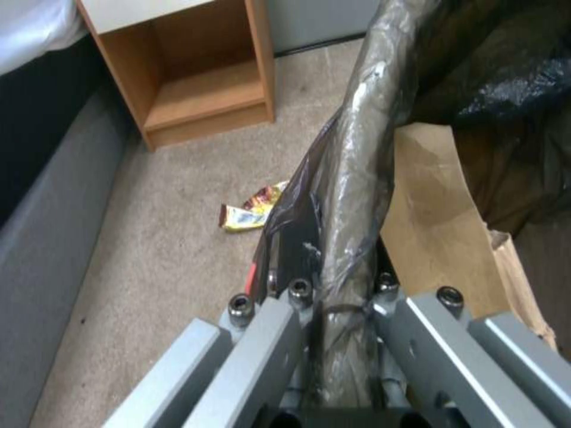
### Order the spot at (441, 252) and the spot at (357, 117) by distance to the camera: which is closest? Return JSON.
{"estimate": "spot at (357, 117)"}

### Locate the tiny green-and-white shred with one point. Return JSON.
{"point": null}

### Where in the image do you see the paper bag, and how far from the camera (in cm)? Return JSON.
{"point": [441, 231], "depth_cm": 18}

